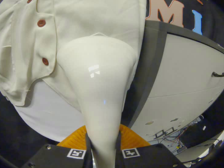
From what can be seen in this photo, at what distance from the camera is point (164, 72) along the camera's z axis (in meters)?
0.145

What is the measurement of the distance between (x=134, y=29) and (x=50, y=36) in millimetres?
116

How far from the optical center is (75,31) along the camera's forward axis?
10.1 centimetres

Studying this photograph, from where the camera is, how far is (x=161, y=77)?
0.151m

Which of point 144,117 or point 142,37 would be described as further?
point 144,117

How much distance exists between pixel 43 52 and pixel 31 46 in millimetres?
30

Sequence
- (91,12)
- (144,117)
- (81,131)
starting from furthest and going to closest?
(144,117) > (81,131) > (91,12)

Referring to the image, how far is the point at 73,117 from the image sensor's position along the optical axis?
197 millimetres

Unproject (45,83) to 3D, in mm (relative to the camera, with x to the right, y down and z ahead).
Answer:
(-117, 0, 143)

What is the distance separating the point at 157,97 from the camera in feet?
0.624

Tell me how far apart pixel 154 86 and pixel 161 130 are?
15.20 inches

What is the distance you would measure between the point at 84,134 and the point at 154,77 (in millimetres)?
140

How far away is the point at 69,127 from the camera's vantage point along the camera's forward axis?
22.2 cm

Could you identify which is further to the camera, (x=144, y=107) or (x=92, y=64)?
(x=144, y=107)

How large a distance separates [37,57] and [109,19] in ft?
0.399

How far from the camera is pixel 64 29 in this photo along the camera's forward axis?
9.6cm

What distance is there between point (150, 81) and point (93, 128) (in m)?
0.120

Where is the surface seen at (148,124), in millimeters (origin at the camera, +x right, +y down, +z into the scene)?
(128, 158, 294)

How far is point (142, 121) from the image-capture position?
0.881 ft

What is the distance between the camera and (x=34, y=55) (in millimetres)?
111

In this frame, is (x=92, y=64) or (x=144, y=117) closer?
(x=92, y=64)

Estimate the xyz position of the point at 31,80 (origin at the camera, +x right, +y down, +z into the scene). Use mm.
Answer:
(-147, -6, 135)

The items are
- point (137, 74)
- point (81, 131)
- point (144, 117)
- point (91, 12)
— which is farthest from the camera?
point (144, 117)
